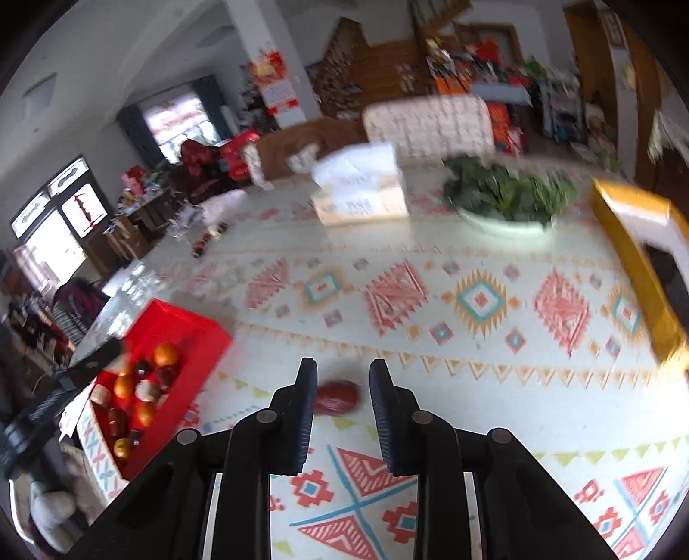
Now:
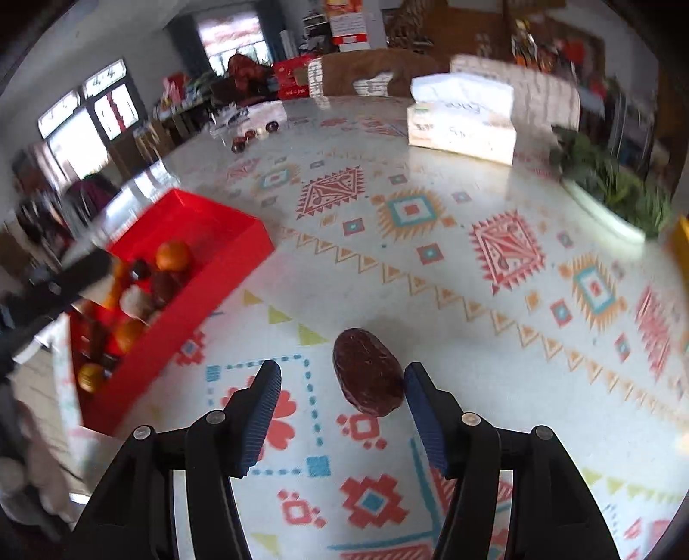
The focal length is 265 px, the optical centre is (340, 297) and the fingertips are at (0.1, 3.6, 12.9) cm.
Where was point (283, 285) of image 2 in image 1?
[240, 363]
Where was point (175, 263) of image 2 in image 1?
[169, 360]
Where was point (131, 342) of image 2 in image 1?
[150, 417]
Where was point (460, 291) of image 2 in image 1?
[354, 341]
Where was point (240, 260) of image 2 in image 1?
[211, 351]
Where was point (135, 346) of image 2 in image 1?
[153, 420]
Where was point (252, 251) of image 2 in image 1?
[218, 343]
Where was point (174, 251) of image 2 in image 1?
[167, 351]
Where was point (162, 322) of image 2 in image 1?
[168, 401]
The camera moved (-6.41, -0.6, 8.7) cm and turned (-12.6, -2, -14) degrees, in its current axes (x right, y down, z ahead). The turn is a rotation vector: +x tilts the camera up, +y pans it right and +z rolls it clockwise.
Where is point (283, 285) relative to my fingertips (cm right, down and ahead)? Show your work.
Same point in image 1: (240, 363)
Lens distortion: too large to triangulate
Depth ≈ 19.9 cm
Right of the camera = (x − centre x) × depth ÷ focal length = (283 − 340) × 19.9 ÷ 265 = -4.3 cm
Down from the camera = (y − centre y) × depth ÷ focal length = (285 − 297) × 19.9 ÷ 265 = -0.9 cm
Offset = (right, down, depth) − fingertips = (-4.3, -0.9, 19.9) − (0.1, 3.6, 12.9) = (-4.4, -4.5, 7.0) cm
Is that point where the fingertips would close? no
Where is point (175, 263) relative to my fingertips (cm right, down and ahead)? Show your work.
Same point in image 1: (169, 360)
Lens distortion: too large to triangulate
Depth ≈ 20.9 cm
Right of the camera ≈ -15.3 cm
Down from the camera ≈ -3.1 cm
Offset = (right, down, depth) − fingertips = (-15.3, -3.1, 20.9) − (0.1, 3.6, 12.9) = (-15.4, -6.7, 8.0) cm
Is that point where the fingertips would close? no
